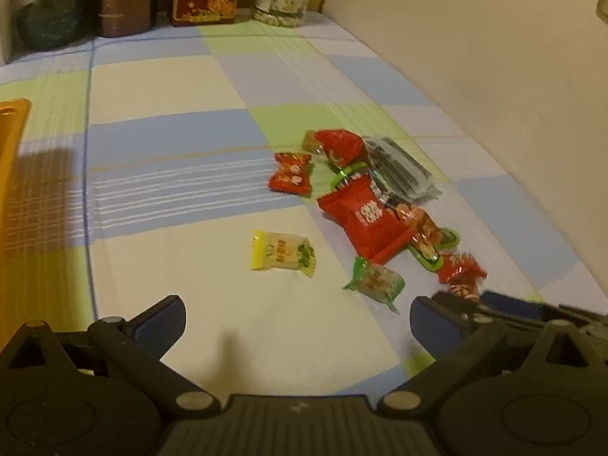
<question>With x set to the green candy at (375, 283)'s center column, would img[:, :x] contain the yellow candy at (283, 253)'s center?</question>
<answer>yes</answer>
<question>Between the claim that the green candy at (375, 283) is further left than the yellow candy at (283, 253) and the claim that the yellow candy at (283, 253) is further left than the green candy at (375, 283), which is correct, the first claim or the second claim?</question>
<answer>the second claim</answer>
